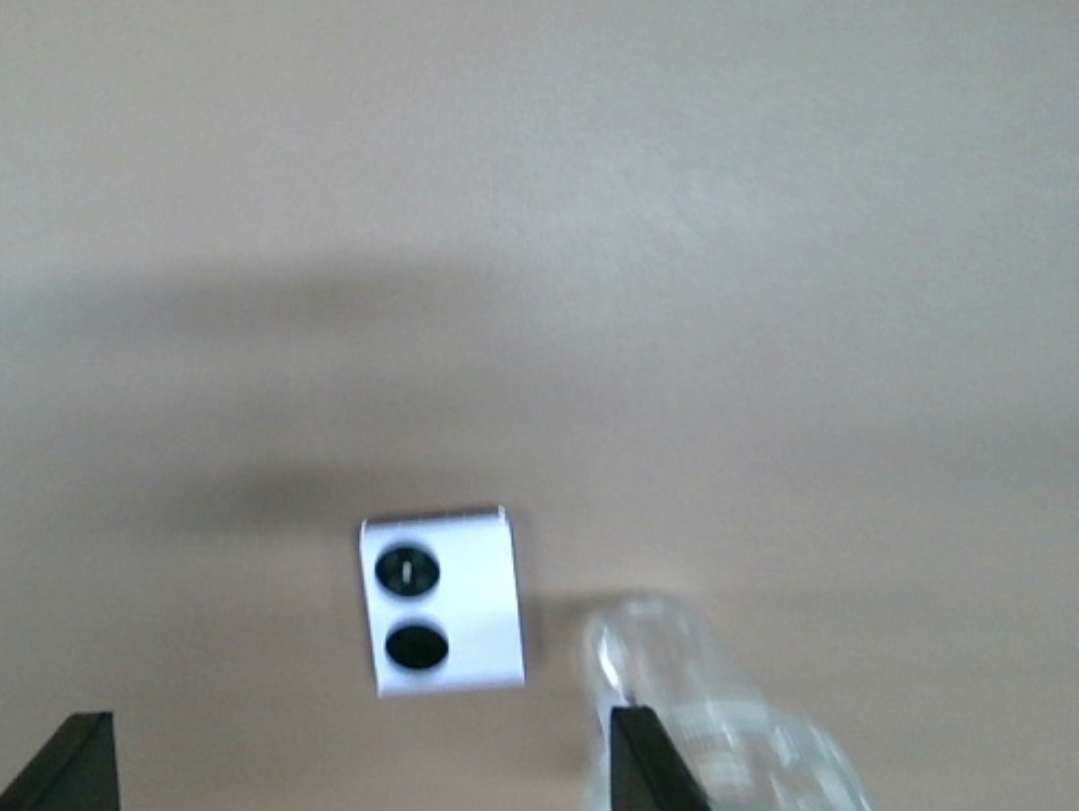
Operator: What's the minimum gripper opening that fits around the phone? In cm, please.
Robot: 7.3 cm
